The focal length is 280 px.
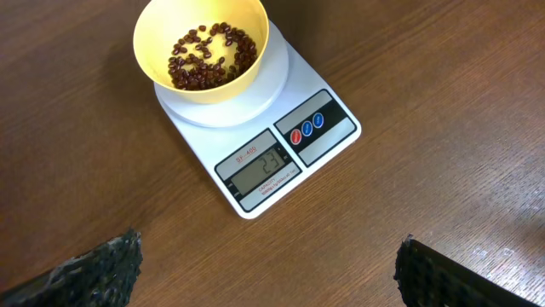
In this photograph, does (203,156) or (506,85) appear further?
(506,85)

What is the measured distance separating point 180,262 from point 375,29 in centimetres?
34.2

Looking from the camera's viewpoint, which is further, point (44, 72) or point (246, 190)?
point (44, 72)

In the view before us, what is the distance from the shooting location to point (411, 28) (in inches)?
13.21

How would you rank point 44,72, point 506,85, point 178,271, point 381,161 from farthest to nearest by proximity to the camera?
point 44,72, point 506,85, point 381,161, point 178,271

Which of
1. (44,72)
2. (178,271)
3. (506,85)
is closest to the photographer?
(178,271)

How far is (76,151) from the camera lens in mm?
304

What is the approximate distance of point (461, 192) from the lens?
0.277 m

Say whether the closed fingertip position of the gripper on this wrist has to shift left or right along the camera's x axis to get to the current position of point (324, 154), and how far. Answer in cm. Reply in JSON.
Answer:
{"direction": "right", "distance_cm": 5.3}

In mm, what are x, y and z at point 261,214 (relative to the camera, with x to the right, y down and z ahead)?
(-12, 60, 277)

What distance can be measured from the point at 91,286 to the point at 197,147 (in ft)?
0.689

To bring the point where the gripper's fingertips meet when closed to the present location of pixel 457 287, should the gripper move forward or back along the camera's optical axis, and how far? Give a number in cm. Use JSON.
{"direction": "back", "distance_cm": 2.6}

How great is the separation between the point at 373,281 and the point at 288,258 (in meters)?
0.082

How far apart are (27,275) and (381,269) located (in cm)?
34.1

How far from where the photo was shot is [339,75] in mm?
319

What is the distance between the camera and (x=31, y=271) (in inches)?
10.53

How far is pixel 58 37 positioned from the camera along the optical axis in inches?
13.84

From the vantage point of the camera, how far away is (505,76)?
1.026 ft

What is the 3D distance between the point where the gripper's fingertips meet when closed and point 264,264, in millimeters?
182

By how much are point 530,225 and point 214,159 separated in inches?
12.35

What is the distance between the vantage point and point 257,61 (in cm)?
23.2

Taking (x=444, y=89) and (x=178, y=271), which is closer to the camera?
(x=178, y=271)

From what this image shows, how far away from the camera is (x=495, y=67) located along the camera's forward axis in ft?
1.038

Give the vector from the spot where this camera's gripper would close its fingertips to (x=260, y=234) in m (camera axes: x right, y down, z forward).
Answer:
(-0.012, 0.045, 0.176)

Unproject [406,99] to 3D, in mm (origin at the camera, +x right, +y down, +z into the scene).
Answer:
(149, -61, 308)

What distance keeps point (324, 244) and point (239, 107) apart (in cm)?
15.6

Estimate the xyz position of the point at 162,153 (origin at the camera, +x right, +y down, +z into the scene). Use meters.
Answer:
(-0.120, 0.000, 0.299)
